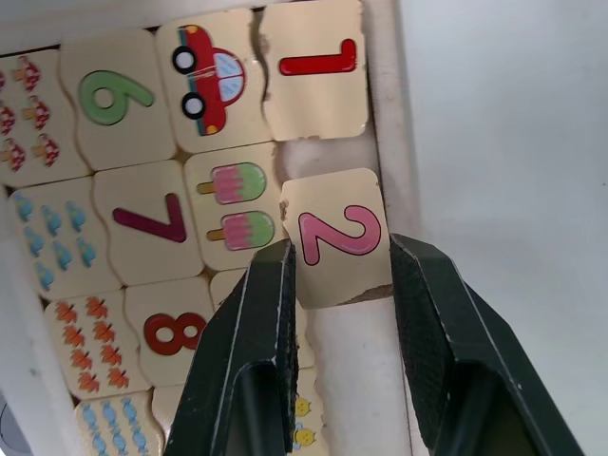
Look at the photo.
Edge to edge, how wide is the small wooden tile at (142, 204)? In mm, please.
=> Maybe 26 mm.
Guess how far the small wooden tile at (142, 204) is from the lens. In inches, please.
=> About 4 in from the camera.
